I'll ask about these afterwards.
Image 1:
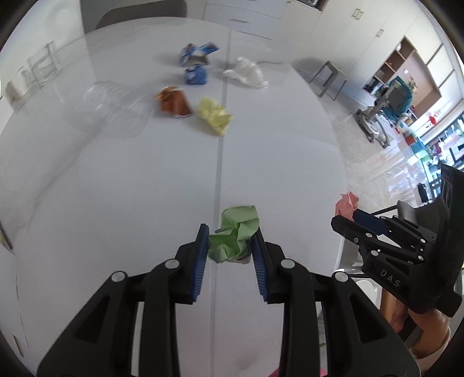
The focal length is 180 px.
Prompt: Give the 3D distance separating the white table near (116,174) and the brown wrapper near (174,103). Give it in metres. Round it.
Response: 0.14 m.

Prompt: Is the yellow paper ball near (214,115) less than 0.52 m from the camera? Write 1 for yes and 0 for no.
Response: 1

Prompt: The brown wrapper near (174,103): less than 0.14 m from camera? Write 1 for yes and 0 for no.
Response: 0

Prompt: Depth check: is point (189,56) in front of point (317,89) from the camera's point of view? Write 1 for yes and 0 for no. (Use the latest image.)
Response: 1

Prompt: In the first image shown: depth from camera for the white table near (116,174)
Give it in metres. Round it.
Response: 0.20 m.

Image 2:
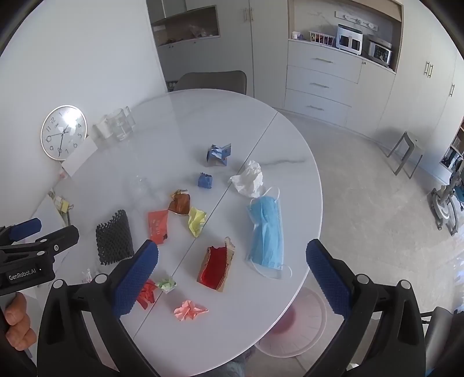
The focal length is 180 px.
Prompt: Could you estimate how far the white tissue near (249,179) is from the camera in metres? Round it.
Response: 0.43 m.

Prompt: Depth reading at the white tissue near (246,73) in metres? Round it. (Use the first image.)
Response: 0.31 m.

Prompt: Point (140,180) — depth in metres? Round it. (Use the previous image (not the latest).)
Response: 0.21 m.

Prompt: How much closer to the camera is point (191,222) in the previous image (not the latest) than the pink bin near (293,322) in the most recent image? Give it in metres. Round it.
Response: 0.31 m.

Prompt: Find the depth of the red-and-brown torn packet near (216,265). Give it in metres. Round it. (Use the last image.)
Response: 0.29 m.

